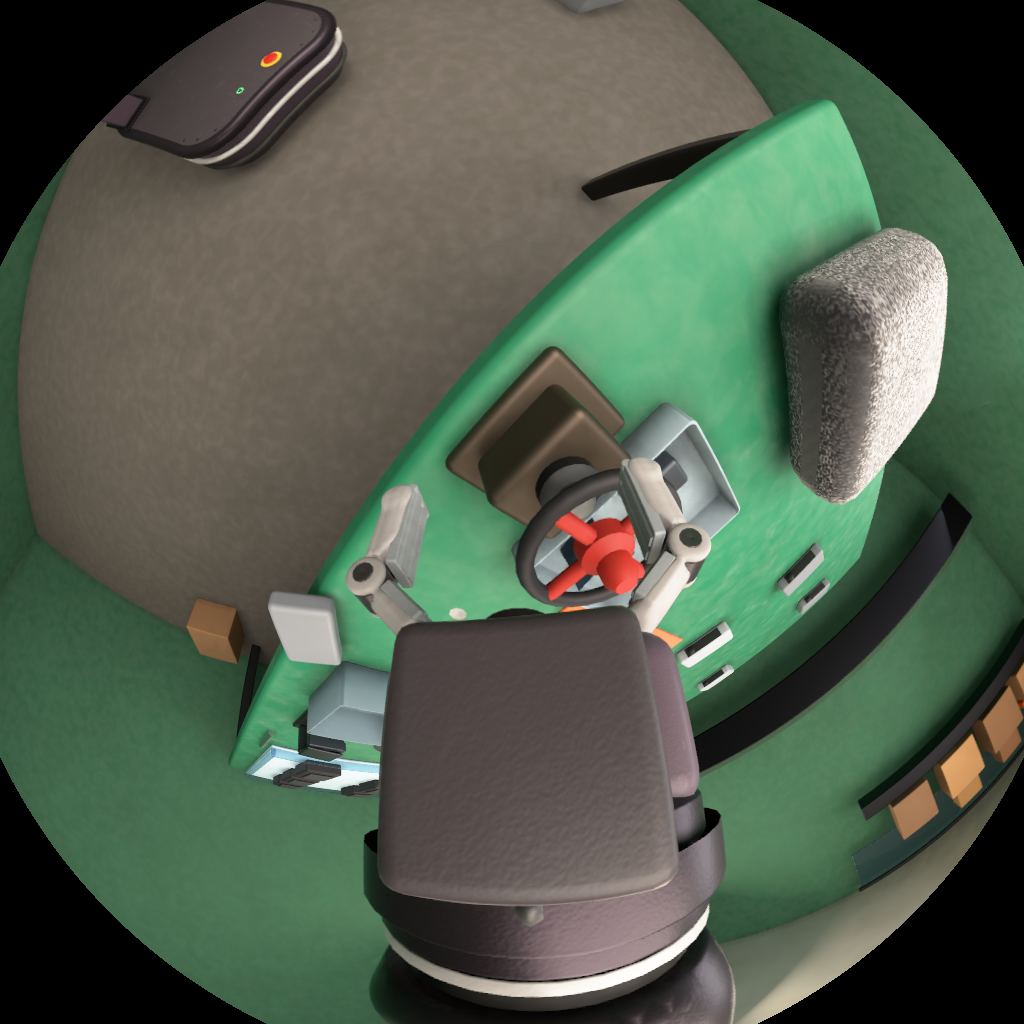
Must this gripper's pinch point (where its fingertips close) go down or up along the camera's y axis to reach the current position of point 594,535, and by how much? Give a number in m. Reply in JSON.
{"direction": "down", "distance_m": 0.021}

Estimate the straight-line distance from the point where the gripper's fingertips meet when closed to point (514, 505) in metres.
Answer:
0.108

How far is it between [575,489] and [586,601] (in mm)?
87

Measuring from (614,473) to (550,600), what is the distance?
85 millimetres

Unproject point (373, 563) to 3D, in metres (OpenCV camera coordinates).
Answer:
(-0.040, 0.015, 0.092)

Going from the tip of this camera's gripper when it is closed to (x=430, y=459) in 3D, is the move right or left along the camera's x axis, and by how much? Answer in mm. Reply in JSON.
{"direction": "left", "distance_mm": 70}

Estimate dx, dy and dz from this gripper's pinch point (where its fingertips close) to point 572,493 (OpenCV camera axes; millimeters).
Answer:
(24, 1, 28)

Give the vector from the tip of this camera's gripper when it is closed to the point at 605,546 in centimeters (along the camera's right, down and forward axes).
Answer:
(4.4, 2.7, 4.6)

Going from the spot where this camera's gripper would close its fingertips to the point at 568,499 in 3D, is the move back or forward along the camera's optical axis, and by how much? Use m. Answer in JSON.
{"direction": "forward", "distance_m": 0.028}

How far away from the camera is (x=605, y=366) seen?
0.256m

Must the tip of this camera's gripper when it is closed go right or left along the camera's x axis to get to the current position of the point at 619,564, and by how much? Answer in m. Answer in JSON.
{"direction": "right", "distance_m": 0.049}

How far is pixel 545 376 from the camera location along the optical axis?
234 mm

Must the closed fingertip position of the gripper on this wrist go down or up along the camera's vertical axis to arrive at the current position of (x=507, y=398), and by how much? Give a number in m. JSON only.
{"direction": "up", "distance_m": 0.074}

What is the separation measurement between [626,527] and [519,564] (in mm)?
59

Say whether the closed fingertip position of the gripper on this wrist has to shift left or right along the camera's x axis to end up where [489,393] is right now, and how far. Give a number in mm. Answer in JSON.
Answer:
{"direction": "left", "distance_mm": 20}

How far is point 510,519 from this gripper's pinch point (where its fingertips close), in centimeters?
21.7

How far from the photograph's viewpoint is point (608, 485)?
14.7cm

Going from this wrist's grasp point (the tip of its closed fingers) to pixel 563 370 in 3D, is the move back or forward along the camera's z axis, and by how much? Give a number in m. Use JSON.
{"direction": "forward", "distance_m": 0.113}

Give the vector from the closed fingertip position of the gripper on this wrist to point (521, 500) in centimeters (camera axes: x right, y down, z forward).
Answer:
(0.3, 0.2, 10.7)

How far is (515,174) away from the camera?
61.2cm
